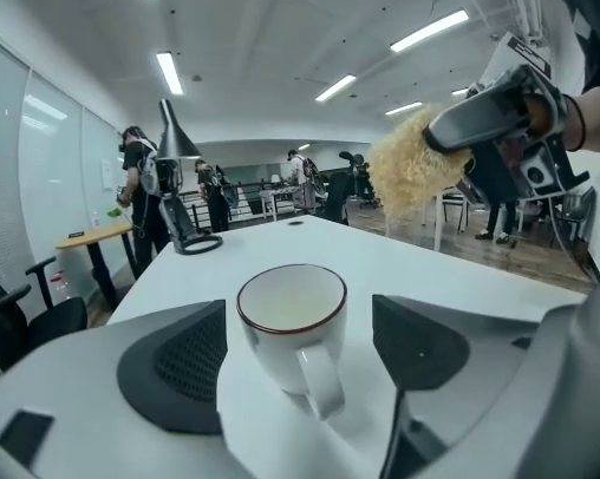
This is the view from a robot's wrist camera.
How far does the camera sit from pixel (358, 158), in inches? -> 66.7 inches
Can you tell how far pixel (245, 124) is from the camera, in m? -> 3.792 meters
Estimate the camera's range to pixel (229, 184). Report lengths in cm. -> 317.4 centimeters
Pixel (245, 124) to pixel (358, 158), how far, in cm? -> 354.5 centimeters
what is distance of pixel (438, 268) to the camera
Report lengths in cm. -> 28.4 centimeters
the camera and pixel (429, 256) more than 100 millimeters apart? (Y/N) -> Y
